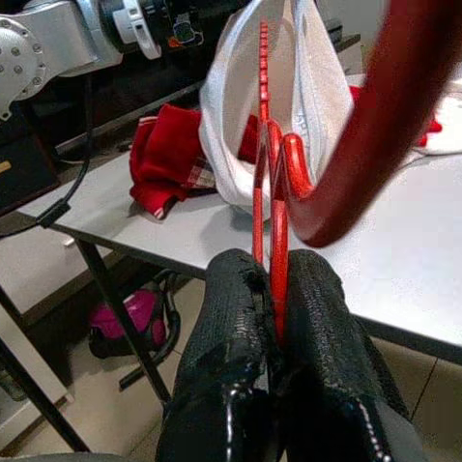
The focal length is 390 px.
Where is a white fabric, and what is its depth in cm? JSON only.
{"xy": [308, 87], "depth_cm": 27.9}
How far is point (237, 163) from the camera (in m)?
0.333
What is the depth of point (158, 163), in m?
0.491
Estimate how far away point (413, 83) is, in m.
0.042
